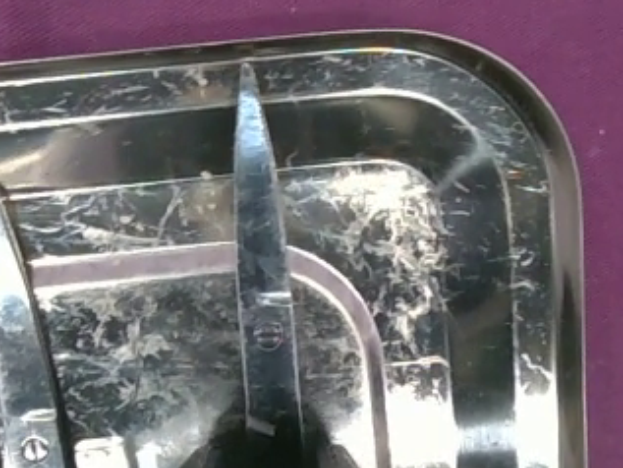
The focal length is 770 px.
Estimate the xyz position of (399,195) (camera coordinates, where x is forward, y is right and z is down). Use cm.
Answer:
(14.0, 1.6, -0.7)

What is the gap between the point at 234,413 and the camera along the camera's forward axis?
0.142 metres

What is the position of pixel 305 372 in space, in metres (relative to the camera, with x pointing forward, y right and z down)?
(0.142, -0.001, 0.026)

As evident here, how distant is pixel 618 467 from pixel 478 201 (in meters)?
0.063

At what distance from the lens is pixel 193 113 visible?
0.134 meters

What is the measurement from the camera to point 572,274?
14.2 cm

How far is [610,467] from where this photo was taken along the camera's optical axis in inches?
5.93

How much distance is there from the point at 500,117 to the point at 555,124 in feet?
0.034

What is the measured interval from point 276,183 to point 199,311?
27 millimetres

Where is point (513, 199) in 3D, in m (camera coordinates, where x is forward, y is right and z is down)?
(0.139, 0.036, -0.006)

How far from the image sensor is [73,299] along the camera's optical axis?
0.455 ft

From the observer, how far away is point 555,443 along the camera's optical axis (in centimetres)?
14.6

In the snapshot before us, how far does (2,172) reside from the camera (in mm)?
134

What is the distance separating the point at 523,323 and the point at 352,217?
3.8cm

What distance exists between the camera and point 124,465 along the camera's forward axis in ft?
0.466

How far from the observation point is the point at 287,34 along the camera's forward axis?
138mm

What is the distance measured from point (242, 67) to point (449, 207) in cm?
4.4

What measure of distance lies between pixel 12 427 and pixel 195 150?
0.202ft
